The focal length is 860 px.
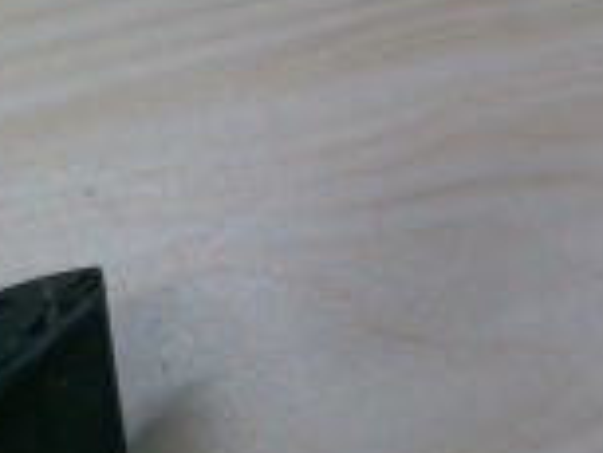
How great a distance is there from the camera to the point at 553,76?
4.58 inches

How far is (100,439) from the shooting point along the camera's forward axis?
8.4 centimetres

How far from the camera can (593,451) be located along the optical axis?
0.300 feet

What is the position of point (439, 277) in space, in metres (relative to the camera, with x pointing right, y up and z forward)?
(0.017, -0.006, 0.105)

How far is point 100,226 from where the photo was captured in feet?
0.382

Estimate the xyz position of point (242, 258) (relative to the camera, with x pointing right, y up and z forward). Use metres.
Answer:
(-0.007, -0.004, 0.111)

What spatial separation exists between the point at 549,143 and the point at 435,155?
0.051ft

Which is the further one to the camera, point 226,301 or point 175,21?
point 175,21

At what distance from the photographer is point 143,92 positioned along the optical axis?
126mm

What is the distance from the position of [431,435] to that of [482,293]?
19 mm

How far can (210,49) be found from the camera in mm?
128

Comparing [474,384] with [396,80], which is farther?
[396,80]

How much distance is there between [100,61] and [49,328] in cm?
6.1

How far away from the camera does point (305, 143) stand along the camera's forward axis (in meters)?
0.117

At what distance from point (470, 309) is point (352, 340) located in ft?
0.048

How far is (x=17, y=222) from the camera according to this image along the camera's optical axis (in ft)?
0.390

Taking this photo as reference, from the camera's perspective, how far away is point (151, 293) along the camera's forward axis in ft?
0.363

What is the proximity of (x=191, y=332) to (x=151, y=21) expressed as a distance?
5.0cm

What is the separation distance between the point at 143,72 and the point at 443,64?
42 millimetres

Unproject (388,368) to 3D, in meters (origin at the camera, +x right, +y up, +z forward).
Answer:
(0.010, -0.017, 0.100)
